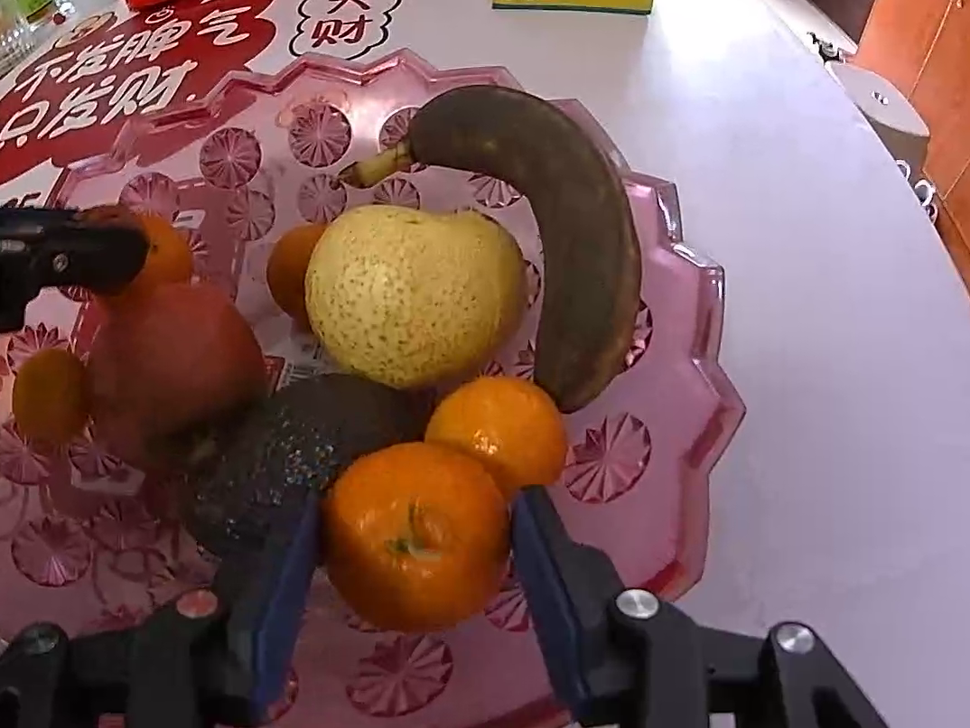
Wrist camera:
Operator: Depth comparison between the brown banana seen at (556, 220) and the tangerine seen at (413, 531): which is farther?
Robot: Looks like the brown banana.
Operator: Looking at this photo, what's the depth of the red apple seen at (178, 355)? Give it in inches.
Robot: About 6.3in from the camera.
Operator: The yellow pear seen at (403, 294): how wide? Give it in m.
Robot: Roughly 0.071m.
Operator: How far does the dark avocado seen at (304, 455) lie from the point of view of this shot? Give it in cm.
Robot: Somewhere near 14.7cm.
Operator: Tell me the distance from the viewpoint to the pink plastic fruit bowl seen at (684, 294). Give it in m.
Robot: Roughly 0.154m from the viewpoint.
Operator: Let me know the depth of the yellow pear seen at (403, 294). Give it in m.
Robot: Approximately 0.151m.
